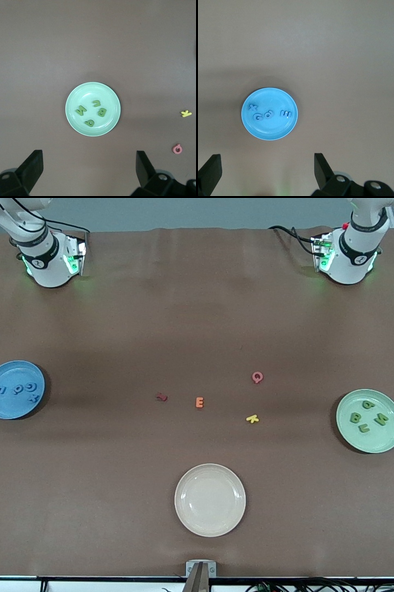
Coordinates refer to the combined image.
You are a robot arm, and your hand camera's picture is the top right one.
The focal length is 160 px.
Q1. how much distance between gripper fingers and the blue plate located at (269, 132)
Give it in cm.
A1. about 43.1 centimeters

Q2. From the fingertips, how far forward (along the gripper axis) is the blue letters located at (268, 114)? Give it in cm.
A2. about 40.6 centimeters

